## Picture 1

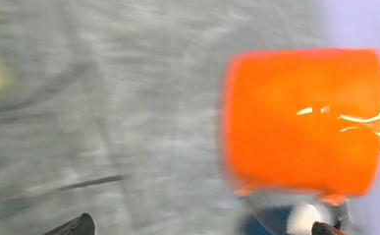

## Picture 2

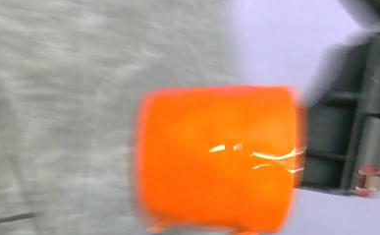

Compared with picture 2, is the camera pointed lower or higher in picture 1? Lower.
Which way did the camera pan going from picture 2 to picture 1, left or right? Left.
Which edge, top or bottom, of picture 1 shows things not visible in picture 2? Bottom.
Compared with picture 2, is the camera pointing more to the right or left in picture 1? Left.
